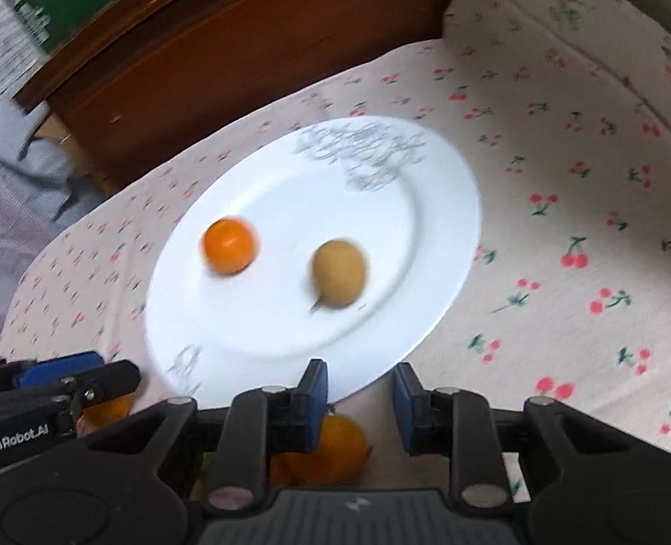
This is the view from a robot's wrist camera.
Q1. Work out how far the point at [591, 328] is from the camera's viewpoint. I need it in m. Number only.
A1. 0.147

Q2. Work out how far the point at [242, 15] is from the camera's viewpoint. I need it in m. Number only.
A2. 0.314

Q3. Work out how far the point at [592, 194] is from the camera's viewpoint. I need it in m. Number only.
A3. 0.183

